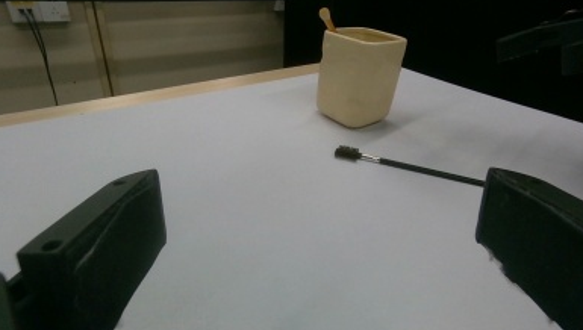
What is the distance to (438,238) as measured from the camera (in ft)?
0.87

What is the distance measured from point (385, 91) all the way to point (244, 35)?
4.843 ft

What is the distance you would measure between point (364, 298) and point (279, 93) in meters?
0.37

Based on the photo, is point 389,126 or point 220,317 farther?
point 389,126

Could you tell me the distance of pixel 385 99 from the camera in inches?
16.47

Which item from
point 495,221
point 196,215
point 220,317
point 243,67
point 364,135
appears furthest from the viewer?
point 243,67

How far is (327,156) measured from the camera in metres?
0.36

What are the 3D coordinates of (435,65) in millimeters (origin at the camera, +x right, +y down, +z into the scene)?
(451, -312, 1026)

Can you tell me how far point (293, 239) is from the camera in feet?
0.82

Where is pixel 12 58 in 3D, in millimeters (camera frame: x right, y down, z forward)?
(-974, -373, 1122)

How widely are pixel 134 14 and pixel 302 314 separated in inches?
58.43

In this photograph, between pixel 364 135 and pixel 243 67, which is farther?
pixel 243 67

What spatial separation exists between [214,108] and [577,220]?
0.42m

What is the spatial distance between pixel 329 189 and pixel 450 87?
1.431 feet

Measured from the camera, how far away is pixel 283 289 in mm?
213

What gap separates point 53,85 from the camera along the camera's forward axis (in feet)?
4.08

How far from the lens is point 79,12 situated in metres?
1.20

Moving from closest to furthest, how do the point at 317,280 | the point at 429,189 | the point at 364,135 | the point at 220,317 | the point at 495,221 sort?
1. the point at 495,221
2. the point at 220,317
3. the point at 317,280
4. the point at 429,189
5. the point at 364,135

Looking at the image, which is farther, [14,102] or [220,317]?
[14,102]

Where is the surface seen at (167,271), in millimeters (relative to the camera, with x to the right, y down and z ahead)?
(-82, 70, 216)

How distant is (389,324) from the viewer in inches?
7.84

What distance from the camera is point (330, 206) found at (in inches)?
11.35

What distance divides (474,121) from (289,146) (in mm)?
292
